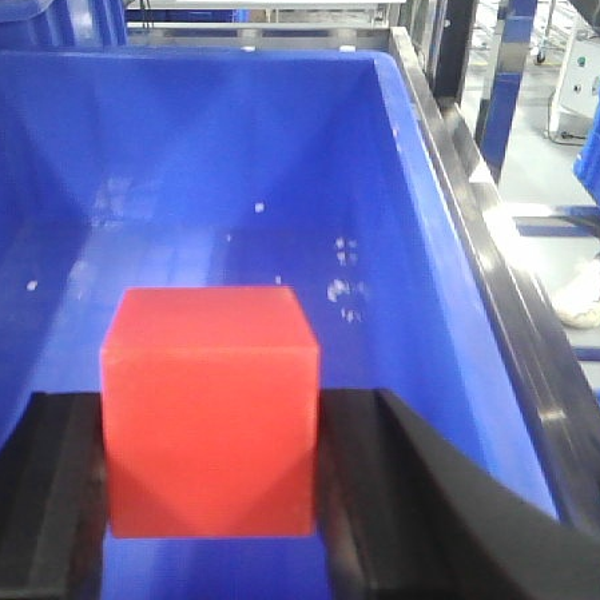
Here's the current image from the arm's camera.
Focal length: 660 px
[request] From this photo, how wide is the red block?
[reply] 34 millimeters
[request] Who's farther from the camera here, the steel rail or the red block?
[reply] the steel rail
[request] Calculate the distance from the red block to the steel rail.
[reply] 480 millimeters
